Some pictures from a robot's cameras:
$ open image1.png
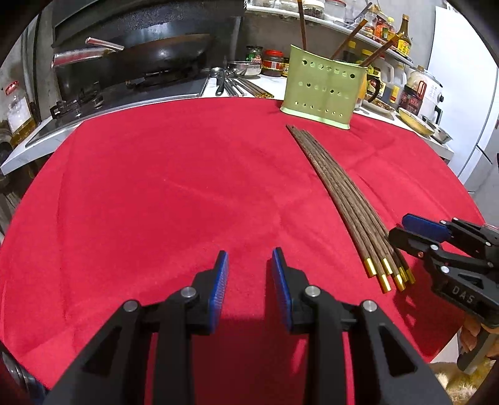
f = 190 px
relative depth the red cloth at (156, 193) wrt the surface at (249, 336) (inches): 3
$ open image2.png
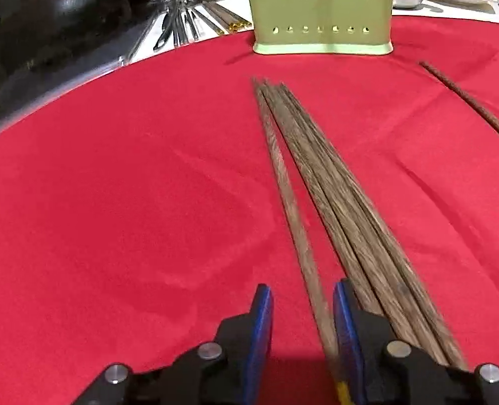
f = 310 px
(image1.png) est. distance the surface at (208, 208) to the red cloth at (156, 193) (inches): 2
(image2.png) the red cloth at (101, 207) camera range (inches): 8
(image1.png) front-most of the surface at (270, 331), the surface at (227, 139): surface at (270, 331)
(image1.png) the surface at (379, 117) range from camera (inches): 18
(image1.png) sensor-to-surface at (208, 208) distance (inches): 6
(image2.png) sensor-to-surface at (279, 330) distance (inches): 5
